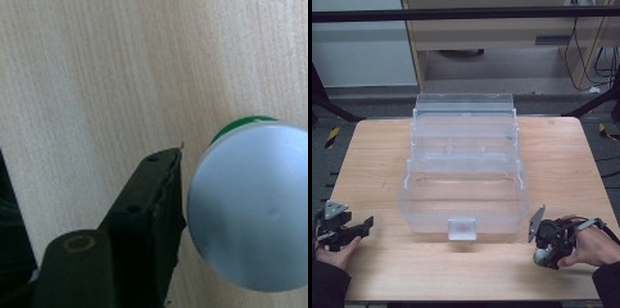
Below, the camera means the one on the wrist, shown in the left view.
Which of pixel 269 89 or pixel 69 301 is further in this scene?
pixel 269 89

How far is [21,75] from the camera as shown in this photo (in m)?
0.146

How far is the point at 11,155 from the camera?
0.496 feet

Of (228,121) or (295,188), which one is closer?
(295,188)

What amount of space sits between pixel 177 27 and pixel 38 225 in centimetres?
9.1

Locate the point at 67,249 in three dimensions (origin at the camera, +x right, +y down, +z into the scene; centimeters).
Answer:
(-1.5, 1.7, 7.2)

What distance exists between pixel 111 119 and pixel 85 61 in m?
0.022

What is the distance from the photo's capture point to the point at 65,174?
148 mm

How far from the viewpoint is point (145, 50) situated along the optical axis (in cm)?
13.5

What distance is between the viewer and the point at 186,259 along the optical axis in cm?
14.2

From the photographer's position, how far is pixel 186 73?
0.437 feet

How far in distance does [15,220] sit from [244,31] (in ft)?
0.656

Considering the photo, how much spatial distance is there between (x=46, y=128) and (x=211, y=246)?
0.090m

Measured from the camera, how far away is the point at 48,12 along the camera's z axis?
0.461 feet

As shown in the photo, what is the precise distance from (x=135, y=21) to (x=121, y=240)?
8.7 cm

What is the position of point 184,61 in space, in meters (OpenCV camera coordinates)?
(0.011, -0.033, 0.133)

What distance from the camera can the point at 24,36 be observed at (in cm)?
14.4

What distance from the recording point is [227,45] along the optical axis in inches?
5.06

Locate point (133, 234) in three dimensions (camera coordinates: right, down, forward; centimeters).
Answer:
(-0.4, 1.5, 7.3)

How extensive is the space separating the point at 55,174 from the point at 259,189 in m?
0.094

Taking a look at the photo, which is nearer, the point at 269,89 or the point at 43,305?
the point at 43,305

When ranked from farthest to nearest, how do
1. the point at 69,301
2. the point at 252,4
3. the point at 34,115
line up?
the point at 34,115, the point at 252,4, the point at 69,301

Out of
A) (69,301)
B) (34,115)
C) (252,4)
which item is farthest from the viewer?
(34,115)
